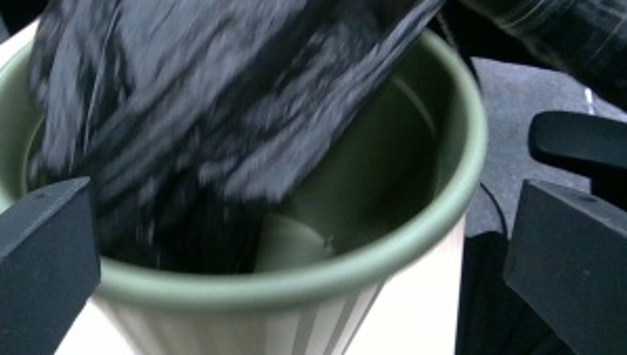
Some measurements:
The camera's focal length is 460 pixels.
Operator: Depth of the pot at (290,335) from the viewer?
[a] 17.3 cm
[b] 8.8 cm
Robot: a
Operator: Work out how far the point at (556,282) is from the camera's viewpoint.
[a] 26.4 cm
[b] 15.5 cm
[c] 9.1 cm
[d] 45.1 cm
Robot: c
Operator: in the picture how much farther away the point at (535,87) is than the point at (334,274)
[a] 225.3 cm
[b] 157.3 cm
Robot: b
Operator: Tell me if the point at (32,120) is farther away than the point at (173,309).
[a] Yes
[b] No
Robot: a
